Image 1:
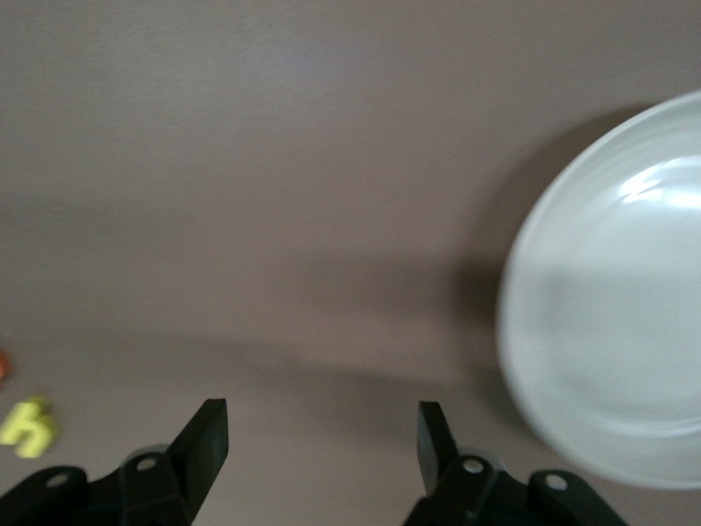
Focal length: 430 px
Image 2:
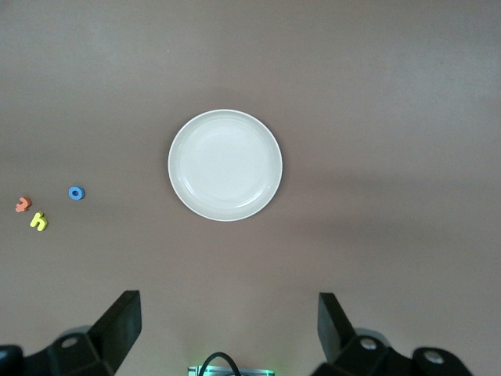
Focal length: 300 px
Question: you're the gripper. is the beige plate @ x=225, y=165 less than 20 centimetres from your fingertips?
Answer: No.

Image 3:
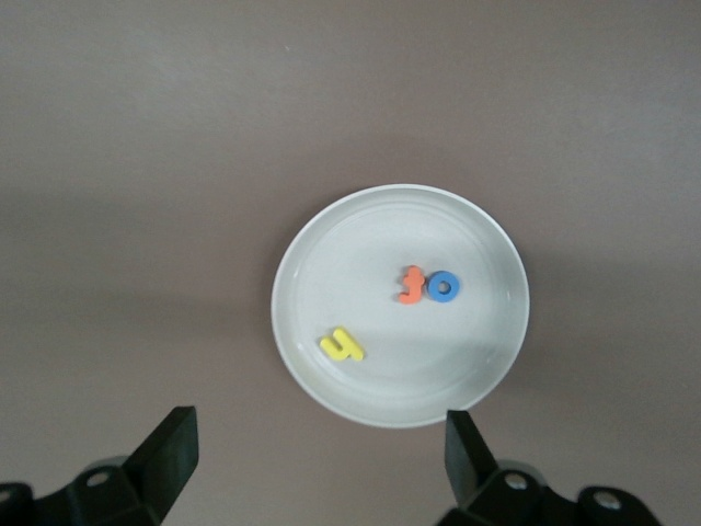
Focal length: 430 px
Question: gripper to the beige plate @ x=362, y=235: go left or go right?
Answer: right

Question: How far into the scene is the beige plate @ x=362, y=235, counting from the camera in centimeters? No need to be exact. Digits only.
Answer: 33

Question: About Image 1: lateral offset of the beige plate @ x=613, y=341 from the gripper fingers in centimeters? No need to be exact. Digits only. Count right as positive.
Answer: 15

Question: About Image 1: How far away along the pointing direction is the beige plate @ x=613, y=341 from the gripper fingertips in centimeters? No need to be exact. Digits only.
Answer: 6

